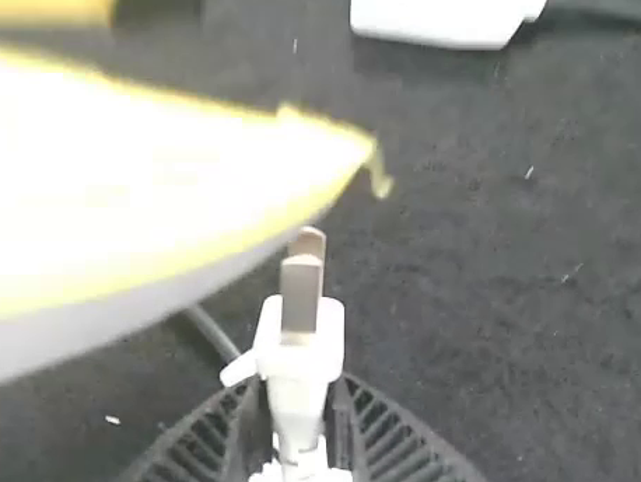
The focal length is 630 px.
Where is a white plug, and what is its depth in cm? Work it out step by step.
Location: (435, 14)
Edge pixels: (350, 16), (536, 16)
Size in pixels = 536 - 350 = 186 px
Actual size ≈ 5.4 cm
Distance from the camera = focal length × actual size / size in pixels = 630 × 5.4 / 186 = 18.3 cm
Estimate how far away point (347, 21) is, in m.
0.190
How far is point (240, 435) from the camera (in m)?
0.099
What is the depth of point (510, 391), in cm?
17.7
